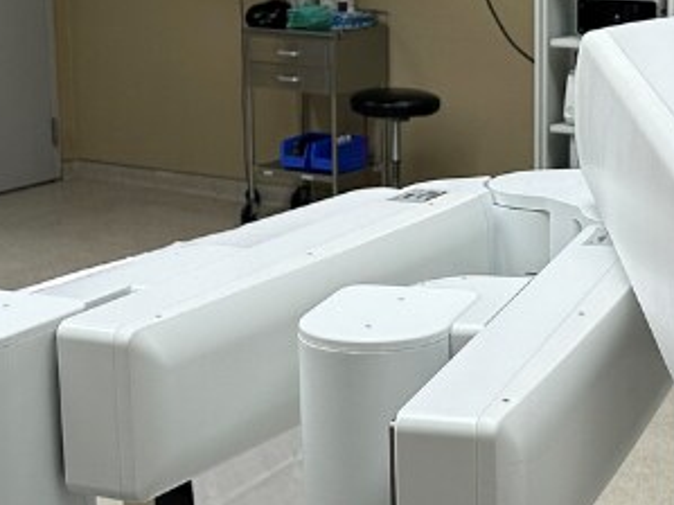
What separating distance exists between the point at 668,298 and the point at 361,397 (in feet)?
1.23

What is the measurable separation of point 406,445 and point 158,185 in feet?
22.1

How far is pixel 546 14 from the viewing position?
621 centimetres

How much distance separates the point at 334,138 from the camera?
722 centimetres

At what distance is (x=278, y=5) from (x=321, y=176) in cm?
62

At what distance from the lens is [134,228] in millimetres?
7601

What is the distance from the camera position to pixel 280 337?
222 centimetres

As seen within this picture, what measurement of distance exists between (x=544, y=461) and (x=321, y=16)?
5.75 m

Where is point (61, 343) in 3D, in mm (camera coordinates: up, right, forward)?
(-89, -268, 2064)

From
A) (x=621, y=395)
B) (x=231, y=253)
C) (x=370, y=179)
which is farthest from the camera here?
(x=370, y=179)

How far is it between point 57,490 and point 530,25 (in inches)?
205

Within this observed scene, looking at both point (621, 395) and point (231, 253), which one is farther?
point (231, 253)

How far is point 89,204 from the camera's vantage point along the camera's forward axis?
26.4 ft

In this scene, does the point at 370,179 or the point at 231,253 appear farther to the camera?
the point at 370,179

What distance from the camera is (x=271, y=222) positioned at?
2.61 meters

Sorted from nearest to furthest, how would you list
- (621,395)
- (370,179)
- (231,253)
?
(621,395) → (231,253) → (370,179)

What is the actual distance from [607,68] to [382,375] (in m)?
0.39

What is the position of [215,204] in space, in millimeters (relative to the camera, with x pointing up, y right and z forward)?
(183, -462, 8062)

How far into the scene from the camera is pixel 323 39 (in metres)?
7.23

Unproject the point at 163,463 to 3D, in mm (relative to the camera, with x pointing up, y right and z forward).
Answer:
(-208, -171, 2085)

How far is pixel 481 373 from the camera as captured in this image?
1.72 meters

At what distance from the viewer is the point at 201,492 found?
11.0 feet
